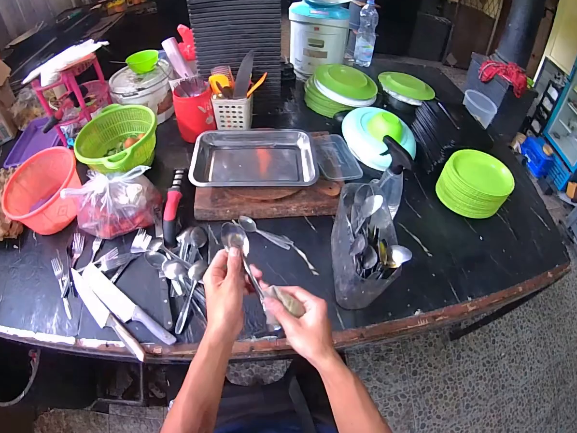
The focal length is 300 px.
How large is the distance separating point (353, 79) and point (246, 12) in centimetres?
44.4

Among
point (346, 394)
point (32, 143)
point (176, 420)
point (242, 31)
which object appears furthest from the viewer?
point (32, 143)

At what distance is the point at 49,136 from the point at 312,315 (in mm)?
1197

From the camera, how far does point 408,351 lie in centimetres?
132.8

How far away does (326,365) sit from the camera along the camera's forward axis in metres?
0.391

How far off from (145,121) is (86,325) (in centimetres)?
60.2

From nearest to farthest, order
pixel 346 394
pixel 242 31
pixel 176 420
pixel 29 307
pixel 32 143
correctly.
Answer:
pixel 176 420
pixel 346 394
pixel 29 307
pixel 242 31
pixel 32 143

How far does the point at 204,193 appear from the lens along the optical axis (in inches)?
27.86

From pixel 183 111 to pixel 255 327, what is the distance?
2.015 ft

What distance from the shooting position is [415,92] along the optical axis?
97.0 cm

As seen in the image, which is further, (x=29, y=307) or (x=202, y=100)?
(x=202, y=100)

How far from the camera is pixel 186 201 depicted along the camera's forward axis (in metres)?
0.696

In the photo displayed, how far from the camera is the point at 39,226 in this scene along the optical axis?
0.564m

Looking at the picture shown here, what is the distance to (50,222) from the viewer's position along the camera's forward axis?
1.884ft

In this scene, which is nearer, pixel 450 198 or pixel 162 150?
pixel 450 198

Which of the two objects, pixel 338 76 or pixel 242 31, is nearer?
pixel 242 31

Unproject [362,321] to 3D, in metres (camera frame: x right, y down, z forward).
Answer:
(0.160, 0.218, 0.582)

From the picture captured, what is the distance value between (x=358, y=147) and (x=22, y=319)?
3.336 feet

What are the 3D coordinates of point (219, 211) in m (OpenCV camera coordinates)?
(-0.160, -0.012, 0.680)

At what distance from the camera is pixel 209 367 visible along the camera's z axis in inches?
14.54

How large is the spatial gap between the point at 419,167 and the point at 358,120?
0.239m

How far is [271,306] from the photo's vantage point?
16.90 inches

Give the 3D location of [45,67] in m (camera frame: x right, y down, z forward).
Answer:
(-0.686, -0.440, 0.560)
